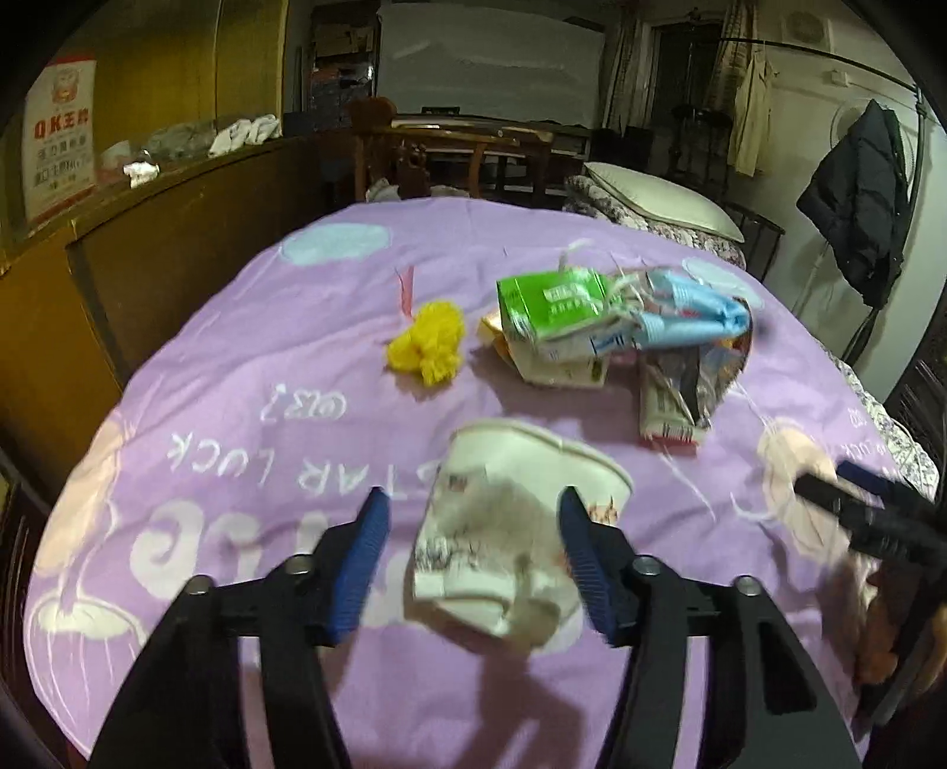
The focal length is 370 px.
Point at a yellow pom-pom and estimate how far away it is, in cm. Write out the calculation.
Location: (429, 343)
Edges: (407, 329), (461, 356)
Apparent size = sqrt((461 - 407)^2 + (356 - 329)^2) = 60 px
True size ≈ 3.9 cm
Depth = focal length * true size / apparent size = 370 * 3.9 / 60 = 24.1 cm
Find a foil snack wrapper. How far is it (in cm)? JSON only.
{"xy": [681, 397], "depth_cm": 20.0}
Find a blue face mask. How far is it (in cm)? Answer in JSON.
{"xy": [693, 320], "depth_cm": 16.6}
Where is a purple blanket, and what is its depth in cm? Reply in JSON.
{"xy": [249, 367], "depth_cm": 23.3}
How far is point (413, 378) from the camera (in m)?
0.244
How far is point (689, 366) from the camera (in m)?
0.191
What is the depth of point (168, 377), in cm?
22.3
